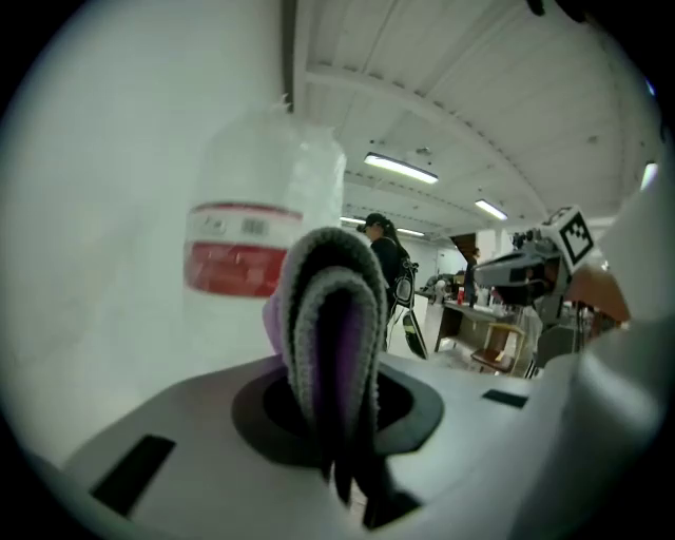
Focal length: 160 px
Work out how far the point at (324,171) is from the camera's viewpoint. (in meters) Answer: 0.22 metres
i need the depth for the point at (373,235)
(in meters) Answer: 1.26 metres
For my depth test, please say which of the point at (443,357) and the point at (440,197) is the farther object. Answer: the point at (440,197)
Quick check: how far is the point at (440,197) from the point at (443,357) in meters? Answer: 3.27 metres
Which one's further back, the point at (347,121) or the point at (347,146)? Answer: the point at (347,146)
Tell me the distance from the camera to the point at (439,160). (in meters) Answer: 1.90 metres
